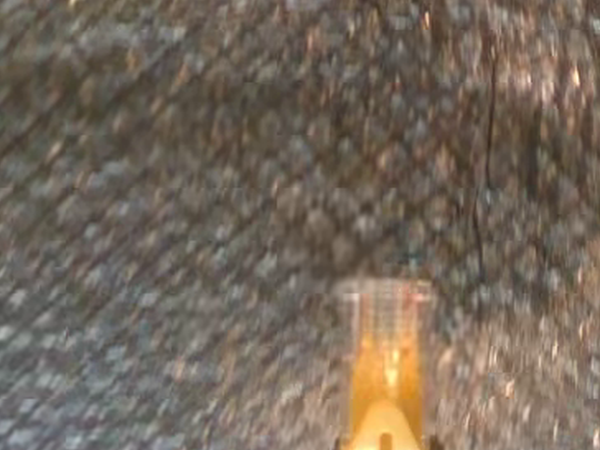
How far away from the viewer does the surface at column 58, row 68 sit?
26 centimetres.
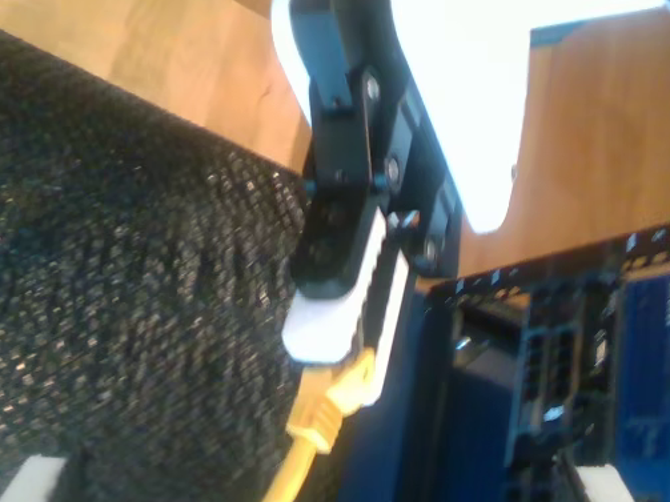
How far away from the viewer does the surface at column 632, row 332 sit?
55 centimetres.
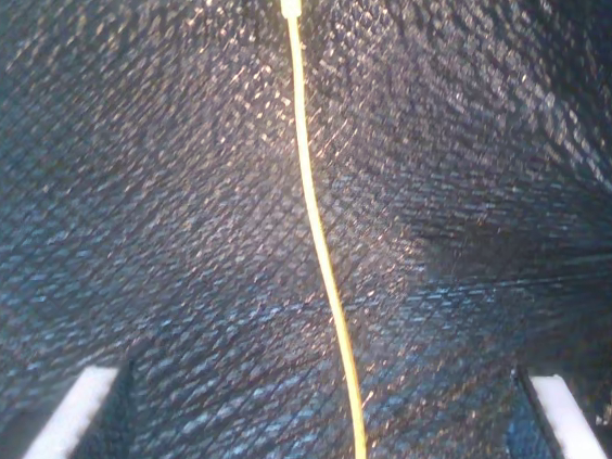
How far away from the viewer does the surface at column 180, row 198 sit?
41 centimetres.
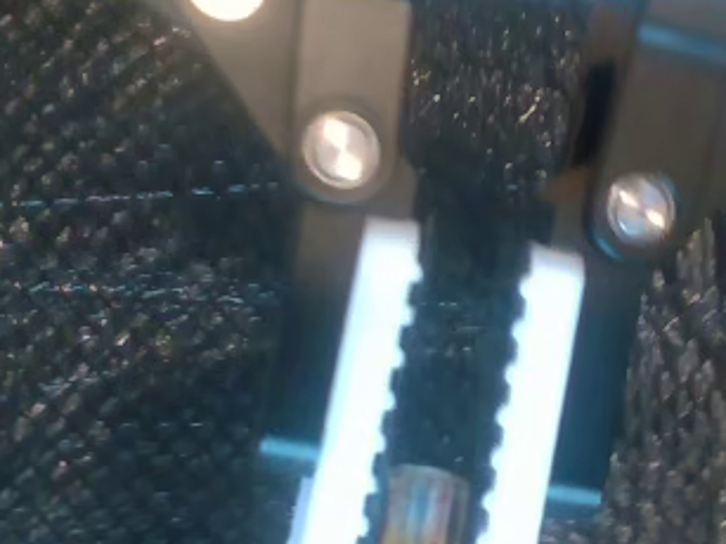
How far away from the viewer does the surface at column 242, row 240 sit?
51 centimetres.
